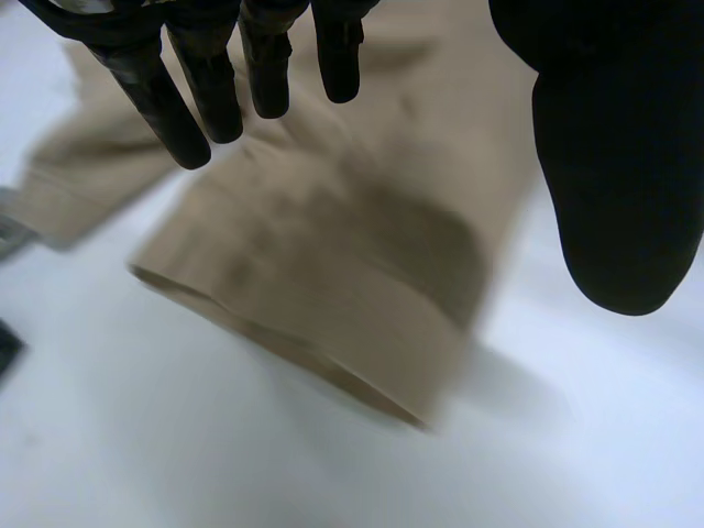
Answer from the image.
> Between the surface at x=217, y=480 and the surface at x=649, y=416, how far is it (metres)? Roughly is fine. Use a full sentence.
In the real scene, the surface at x=649, y=416 and the surface at x=217, y=480 are separated by 0.19 m, point to point.
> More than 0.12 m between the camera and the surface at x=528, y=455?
Yes.
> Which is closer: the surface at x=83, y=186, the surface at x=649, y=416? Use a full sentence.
Of the surface at x=649, y=416 and the surface at x=83, y=186, the one nearer the lens is the surface at x=649, y=416.
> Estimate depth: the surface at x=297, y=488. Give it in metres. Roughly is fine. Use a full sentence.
The camera sees the surface at x=297, y=488 at a depth of 0.19 m.
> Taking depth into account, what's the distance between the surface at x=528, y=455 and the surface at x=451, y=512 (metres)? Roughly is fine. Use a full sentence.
distance from the surface at x=528, y=455 to the surface at x=451, y=512 is roughly 0.04 m
